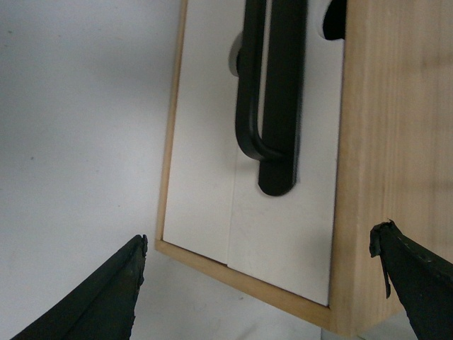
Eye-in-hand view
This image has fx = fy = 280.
- alignment offset from the gripper axis to the handle @ (x=279, y=107): right: 23 mm and up: 20 mm
- forward TCP travel left to the handle @ (x=279, y=107): 88 mm
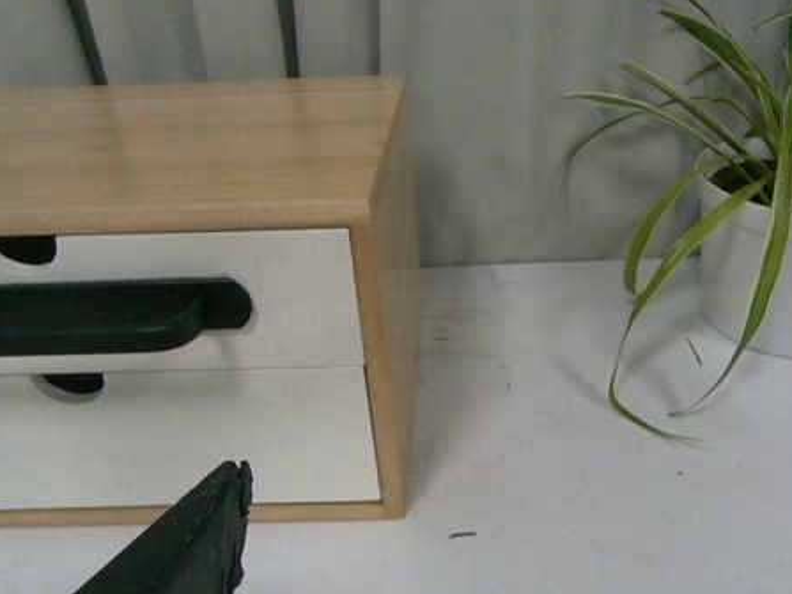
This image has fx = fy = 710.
- forward TCP travel left to the drawer @ (x=300, y=298): 225 mm
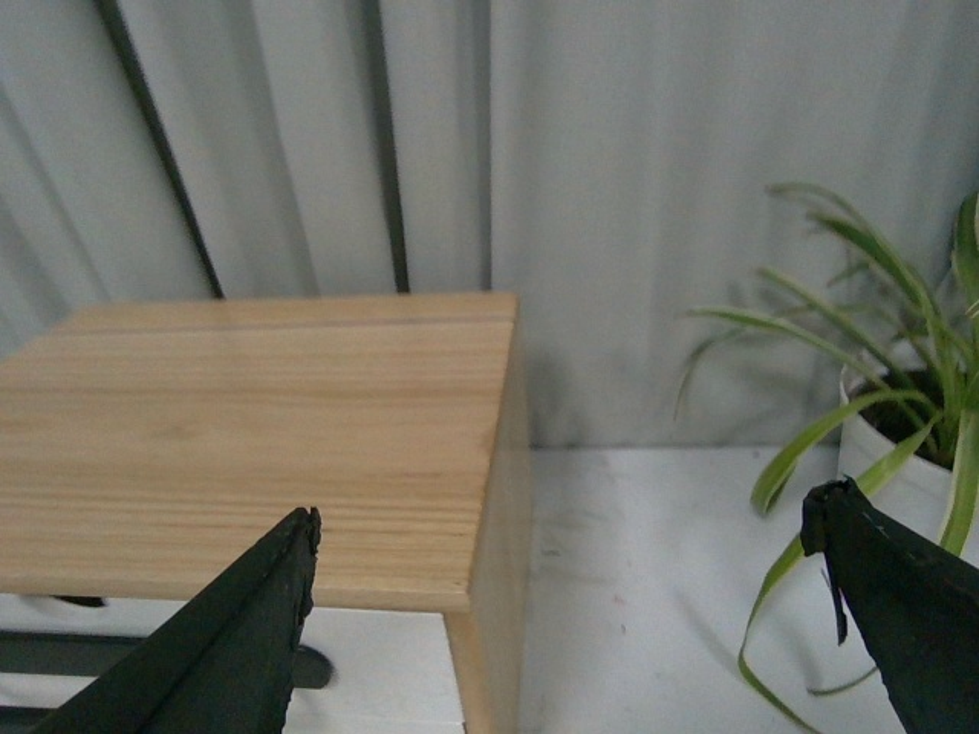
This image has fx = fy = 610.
- forward TCP travel left to the handle @ (x=54, y=655): 90 mm
